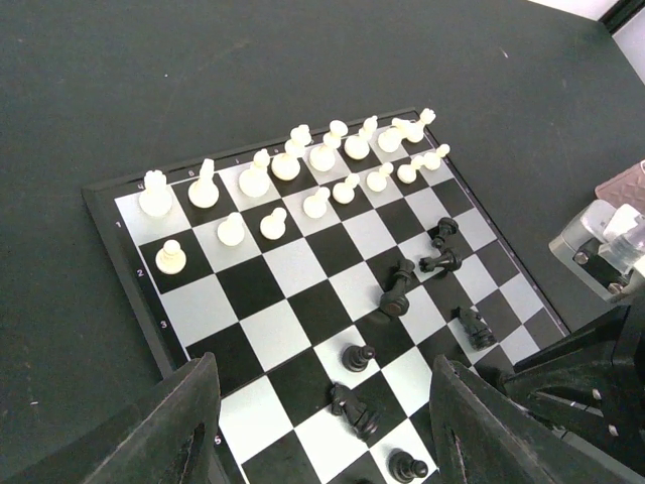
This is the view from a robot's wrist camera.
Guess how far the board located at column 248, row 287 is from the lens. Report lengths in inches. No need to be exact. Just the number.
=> 9
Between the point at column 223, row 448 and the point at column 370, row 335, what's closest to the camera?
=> point at column 223, row 448
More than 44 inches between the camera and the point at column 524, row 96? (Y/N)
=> N
